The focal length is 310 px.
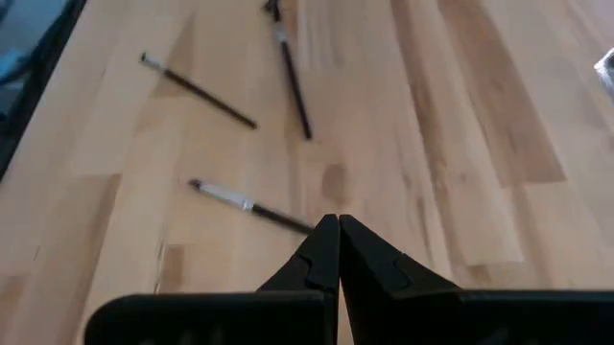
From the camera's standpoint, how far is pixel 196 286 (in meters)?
0.19

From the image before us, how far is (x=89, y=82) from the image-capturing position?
0.27 metres

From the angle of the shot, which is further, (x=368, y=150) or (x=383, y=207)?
(x=368, y=150)

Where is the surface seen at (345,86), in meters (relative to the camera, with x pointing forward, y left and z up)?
(0.251, -0.026, 0.070)

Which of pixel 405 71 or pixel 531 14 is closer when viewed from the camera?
pixel 405 71

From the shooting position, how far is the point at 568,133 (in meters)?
0.22

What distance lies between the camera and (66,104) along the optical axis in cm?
26.1

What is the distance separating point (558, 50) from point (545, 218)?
15.6 cm

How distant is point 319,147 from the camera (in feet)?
0.74

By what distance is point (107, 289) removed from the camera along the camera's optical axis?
0.618 feet

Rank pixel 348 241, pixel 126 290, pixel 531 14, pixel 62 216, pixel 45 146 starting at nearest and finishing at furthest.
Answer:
pixel 348 241
pixel 126 290
pixel 62 216
pixel 45 146
pixel 531 14

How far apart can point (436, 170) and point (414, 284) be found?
0.543 feet

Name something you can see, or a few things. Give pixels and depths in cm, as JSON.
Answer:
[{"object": "silver-collared brush", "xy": [251, 207], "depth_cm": 20.7}]

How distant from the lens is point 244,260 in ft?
0.63

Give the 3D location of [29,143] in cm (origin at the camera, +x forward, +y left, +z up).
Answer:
(24.4, 22.5, 2.4)

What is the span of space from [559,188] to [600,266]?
5.0 centimetres

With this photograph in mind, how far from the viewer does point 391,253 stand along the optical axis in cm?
7.5

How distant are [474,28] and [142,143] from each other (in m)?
0.29
